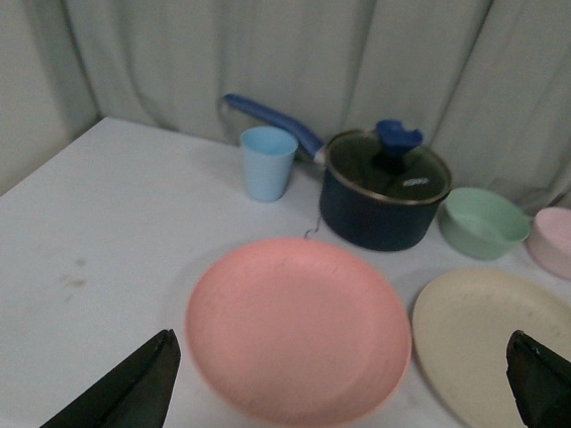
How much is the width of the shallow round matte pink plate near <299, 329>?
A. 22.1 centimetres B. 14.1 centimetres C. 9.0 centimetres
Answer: A
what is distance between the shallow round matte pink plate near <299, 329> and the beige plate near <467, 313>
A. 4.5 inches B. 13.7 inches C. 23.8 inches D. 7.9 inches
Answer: D
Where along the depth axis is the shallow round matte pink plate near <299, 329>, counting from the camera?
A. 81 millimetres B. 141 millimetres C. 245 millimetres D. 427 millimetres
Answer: D
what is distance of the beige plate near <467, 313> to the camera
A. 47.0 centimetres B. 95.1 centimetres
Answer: A
